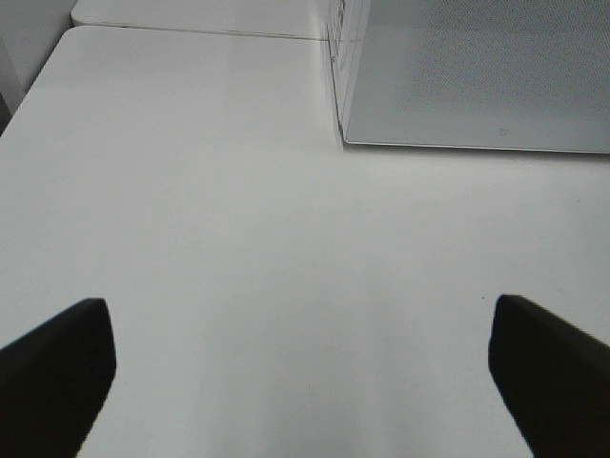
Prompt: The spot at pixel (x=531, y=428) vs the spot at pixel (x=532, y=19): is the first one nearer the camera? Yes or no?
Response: yes

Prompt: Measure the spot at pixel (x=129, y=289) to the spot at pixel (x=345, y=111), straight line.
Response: 279 millimeters or so.

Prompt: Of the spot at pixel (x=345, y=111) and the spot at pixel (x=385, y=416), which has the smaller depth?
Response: Going with the spot at pixel (x=385, y=416).

